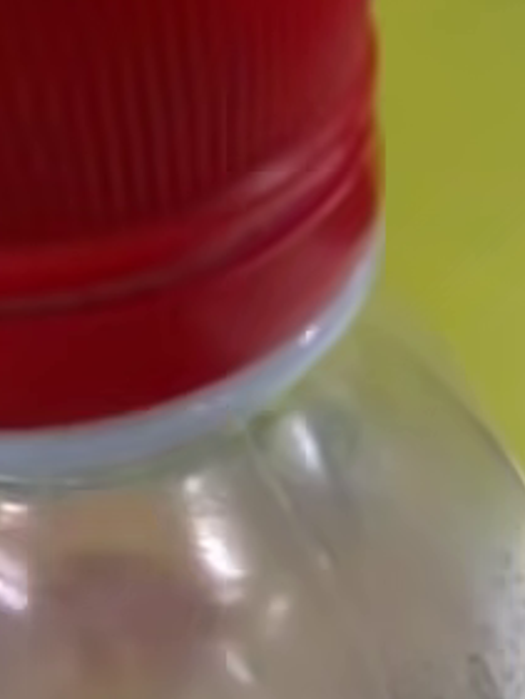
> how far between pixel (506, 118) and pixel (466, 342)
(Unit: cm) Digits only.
4.8
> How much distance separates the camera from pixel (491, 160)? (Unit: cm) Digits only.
13.9
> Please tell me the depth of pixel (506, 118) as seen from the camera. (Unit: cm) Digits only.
13.3
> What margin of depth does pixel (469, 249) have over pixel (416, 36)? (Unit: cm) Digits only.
2.9
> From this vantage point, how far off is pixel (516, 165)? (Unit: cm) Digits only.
14.0
